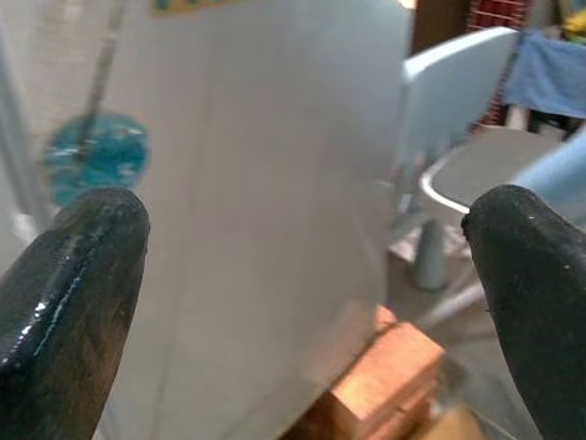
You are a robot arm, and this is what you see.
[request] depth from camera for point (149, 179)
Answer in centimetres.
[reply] 37.4 cm or so.
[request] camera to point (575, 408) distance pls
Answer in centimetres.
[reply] Maybe 7.3 cm.
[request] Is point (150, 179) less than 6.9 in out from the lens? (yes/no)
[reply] No
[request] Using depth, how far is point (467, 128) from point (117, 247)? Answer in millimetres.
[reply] Roughly 1014 mm in a straight line.
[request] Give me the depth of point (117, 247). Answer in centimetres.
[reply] Looks like 8.1 cm.
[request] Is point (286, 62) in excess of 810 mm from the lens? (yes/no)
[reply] No
